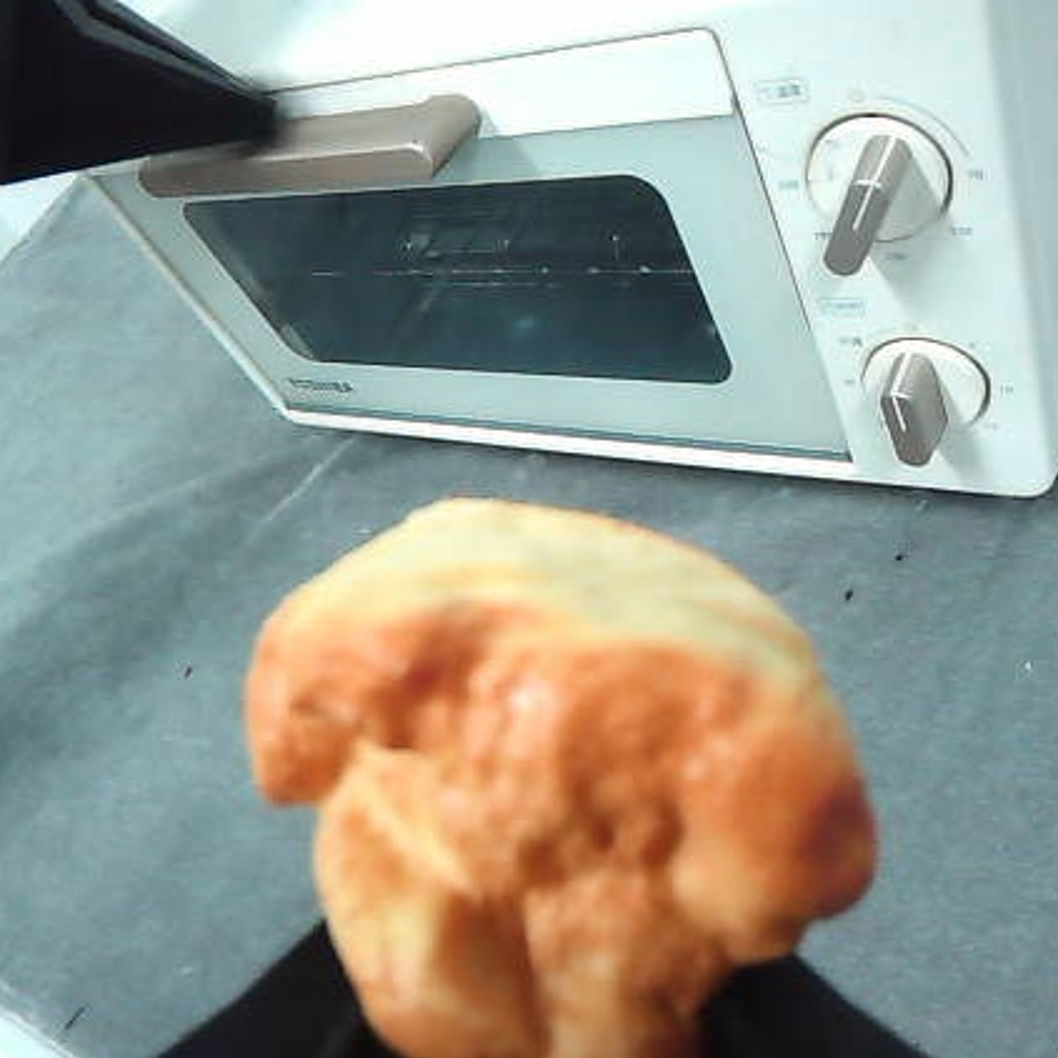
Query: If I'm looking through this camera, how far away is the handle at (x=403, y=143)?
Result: 32.3 cm
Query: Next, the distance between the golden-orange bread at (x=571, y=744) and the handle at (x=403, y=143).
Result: 28.5 cm
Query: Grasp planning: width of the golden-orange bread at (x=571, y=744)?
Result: 4.4 cm
